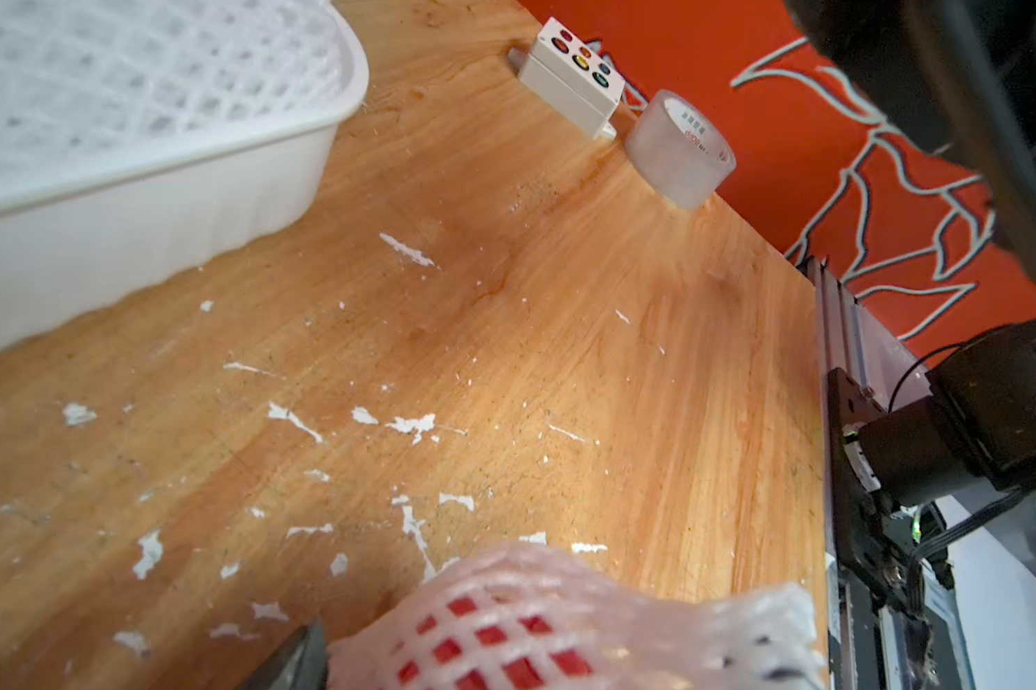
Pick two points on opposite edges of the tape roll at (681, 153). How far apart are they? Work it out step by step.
Physical size: about 9.1 cm
Edges: (640, 117), (718, 186)
Size in the image = sqrt((718 - 640)^2 + (186 - 117)^2) = 104 px
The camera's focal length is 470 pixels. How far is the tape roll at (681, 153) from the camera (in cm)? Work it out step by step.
Distance = focal length * physical size / size in the image = 470 * 9.1 / 104 = 41.1 cm
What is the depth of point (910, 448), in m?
0.319
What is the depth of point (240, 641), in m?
0.128
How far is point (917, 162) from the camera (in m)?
0.490
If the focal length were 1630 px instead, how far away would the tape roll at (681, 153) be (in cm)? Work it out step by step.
Distance = focal length * physical size / size in the image = 1630 * 9.1 / 104 = 142.6 cm
